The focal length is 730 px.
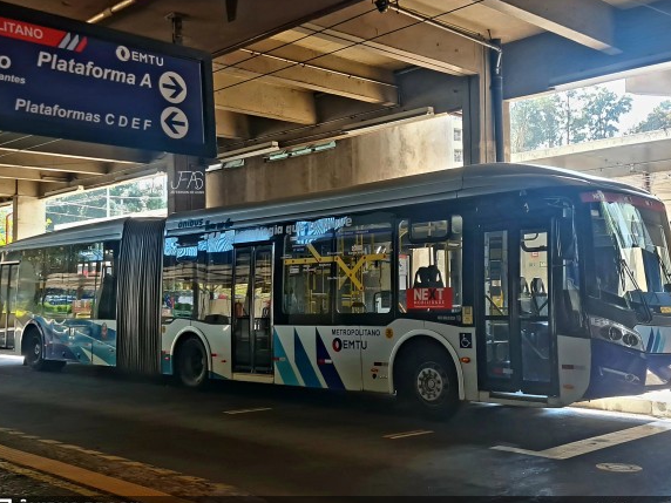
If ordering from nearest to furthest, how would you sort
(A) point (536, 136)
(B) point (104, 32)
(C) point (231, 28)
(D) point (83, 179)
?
(B) point (104, 32) < (C) point (231, 28) < (D) point (83, 179) < (A) point (536, 136)

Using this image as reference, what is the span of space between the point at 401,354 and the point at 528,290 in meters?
2.30

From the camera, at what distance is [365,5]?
1426cm

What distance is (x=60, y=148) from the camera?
23763mm

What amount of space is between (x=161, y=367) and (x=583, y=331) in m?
9.37

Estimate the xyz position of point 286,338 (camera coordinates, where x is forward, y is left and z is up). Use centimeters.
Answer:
(1265, 84, -150)

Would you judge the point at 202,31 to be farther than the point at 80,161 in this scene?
No

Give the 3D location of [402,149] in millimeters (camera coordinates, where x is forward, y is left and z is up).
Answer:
(21456, -1977, 2990)

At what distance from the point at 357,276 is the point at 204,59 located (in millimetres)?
4287

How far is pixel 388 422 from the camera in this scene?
35.2 feet

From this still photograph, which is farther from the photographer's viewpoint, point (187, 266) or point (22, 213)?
point (22, 213)

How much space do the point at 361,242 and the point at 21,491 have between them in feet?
21.0

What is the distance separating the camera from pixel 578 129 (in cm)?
4458

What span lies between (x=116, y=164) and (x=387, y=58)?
47.7 feet

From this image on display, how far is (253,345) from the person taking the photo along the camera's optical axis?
13.3 meters

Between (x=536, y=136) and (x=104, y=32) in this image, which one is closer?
(x=104, y=32)

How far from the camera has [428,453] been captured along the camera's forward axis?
8529 mm

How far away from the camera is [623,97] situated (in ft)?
145

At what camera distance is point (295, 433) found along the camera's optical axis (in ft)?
32.5

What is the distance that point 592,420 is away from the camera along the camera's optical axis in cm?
1080

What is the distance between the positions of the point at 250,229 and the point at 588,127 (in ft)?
118

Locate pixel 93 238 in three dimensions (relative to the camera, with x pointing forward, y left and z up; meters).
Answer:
(17.47, 5.76, 0.31)

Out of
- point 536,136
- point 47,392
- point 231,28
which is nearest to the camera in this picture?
point 231,28
